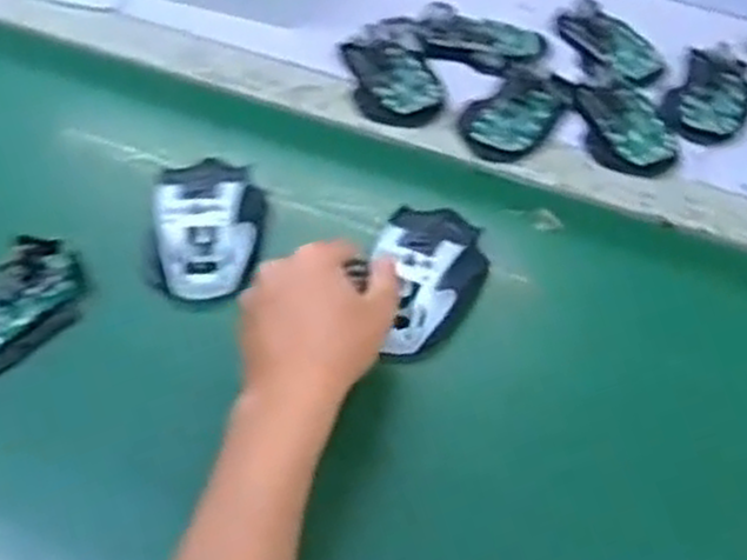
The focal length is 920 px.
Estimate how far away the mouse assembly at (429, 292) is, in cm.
59.2
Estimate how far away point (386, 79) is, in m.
0.74
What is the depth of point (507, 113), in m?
0.72
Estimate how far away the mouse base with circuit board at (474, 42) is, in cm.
78.1
